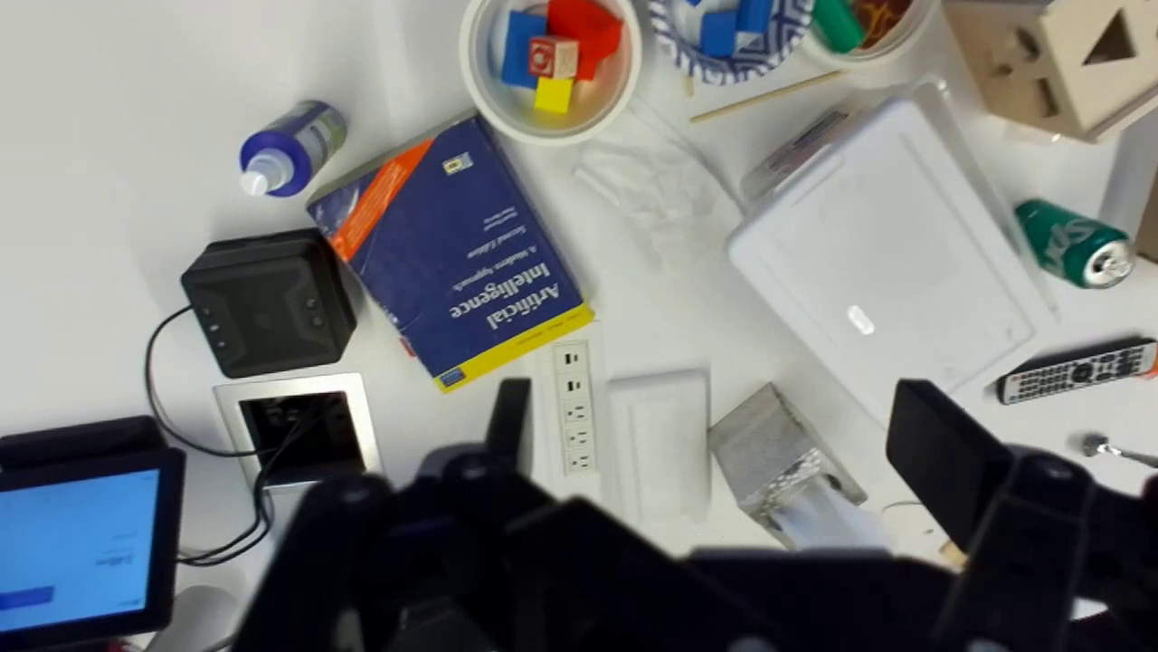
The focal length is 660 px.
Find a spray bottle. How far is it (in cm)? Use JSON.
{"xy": [297, 145], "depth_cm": 51.8}
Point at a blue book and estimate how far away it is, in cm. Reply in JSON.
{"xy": [467, 245], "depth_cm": 65.5}
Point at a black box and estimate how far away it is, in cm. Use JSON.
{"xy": [265, 306], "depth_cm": 62.8}
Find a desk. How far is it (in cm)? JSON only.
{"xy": [108, 117], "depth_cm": 59.8}
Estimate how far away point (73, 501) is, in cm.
70.6
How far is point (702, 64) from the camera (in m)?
0.620
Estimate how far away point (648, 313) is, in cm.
76.8
